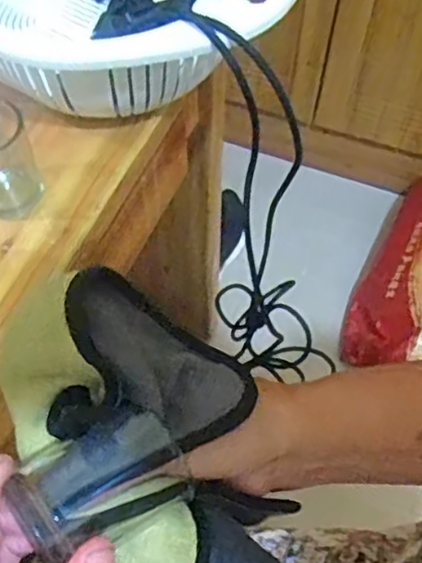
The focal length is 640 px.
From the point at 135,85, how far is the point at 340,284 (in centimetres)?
97.9

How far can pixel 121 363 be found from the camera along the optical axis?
0.891 feet

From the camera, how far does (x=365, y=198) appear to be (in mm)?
1375

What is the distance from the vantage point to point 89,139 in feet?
1.694

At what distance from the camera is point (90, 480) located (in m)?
0.263

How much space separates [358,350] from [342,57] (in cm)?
49.5

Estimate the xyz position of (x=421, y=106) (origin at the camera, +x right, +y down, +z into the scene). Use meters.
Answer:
(0.360, -0.294, 1.221)

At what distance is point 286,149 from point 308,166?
82mm

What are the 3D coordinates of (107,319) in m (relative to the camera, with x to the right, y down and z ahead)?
(-0.047, 0.018, 0.284)

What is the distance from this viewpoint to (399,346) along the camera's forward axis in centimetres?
108.9

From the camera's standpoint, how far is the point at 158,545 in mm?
271

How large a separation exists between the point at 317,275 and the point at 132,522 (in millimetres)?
1139

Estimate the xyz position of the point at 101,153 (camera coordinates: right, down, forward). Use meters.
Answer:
(-0.086, -0.096, 0.510)

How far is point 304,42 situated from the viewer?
1.165 m

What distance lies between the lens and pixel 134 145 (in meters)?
0.515

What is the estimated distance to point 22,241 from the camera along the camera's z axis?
1.523 ft
